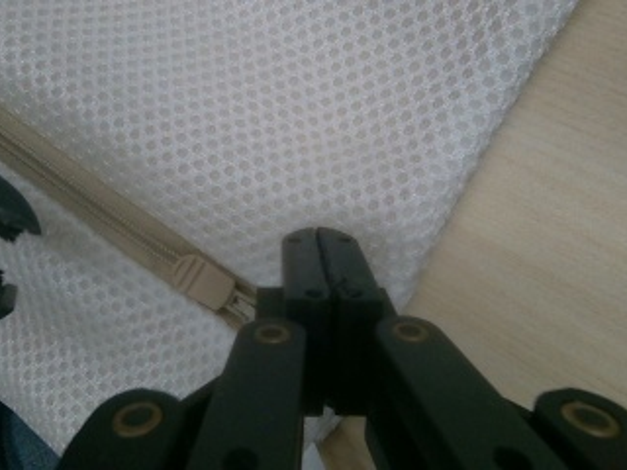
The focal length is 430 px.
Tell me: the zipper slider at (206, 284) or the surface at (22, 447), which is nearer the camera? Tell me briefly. The zipper slider at (206, 284) is in front.
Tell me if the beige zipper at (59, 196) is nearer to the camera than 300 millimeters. yes
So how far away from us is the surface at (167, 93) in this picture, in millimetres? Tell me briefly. Looks like 119 millimeters.
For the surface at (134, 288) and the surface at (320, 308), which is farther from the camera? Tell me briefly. It would be the surface at (134, 288).
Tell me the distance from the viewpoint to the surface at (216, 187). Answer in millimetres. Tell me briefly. About 115 millimeters from the camera.
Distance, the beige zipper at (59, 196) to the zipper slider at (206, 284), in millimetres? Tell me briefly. Around 56 millimeters, point to point.
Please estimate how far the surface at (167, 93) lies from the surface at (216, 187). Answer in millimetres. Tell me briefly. approx 32 millimeters
